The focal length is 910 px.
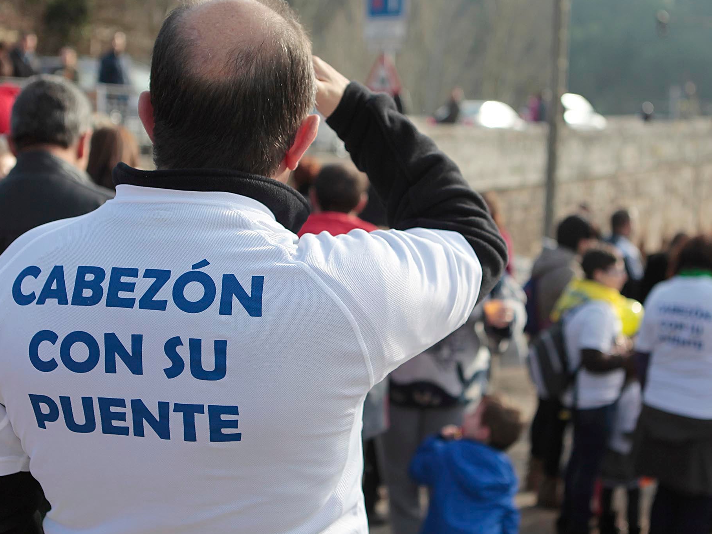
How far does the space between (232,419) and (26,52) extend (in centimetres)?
1574

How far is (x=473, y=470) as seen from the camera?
3.77m

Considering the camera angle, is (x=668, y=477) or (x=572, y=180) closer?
(x=668, y=477)

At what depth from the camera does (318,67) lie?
1617 millimetres

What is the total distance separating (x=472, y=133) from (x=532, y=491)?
7812 millimetres

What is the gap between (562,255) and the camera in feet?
20.8

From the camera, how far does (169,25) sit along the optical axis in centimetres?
135

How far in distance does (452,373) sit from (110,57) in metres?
12.4

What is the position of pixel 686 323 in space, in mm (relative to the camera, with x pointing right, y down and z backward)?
(1639, 281, -4423)

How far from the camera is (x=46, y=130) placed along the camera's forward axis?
8.57ft

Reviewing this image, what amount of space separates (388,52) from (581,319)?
15.2ft

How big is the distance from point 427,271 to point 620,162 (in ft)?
60.6

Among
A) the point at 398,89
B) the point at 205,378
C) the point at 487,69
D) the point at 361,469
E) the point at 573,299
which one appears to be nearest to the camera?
the point at 205,378

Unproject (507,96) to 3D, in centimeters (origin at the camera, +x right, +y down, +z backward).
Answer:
(891, -1003, -5307)

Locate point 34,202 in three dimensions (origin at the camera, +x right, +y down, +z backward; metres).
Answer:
(-0.86, -0.17, -2.46)

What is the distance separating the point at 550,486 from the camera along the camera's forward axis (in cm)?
583

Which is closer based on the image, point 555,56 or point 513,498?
point 513,498

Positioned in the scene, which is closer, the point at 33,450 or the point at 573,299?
the point at 33,450

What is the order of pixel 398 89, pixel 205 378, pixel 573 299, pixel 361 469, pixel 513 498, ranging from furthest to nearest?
pixel 398 89
pixel 573 299
pixel 513 498
pixel 361 469
pixel 205 378

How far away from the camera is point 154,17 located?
3288cm

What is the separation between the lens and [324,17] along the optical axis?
163 feet

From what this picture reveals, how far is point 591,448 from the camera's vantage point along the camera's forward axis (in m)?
5.14

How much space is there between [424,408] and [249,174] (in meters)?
3.33
